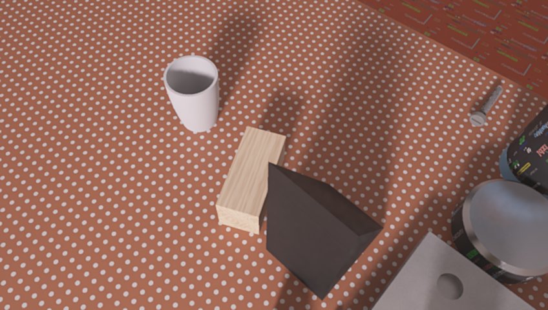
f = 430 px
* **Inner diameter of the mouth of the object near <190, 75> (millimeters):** 44
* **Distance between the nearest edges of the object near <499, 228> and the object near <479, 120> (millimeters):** 74
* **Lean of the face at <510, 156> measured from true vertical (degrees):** 0
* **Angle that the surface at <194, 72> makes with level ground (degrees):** 87
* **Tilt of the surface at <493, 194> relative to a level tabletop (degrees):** 0
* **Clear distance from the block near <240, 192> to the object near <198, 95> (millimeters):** 40
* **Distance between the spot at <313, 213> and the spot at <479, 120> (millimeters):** 276
